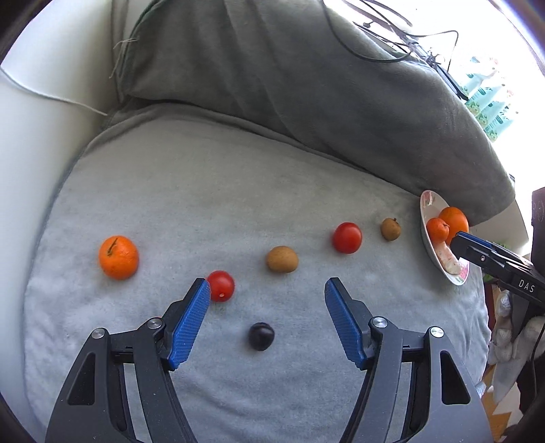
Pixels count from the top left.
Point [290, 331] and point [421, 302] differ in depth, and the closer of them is point [290, 331].
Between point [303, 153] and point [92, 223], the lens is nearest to point [92, 223].
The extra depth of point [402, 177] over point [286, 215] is 79 mm.
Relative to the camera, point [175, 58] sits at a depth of 169 mm.
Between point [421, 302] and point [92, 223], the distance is 413 mm.
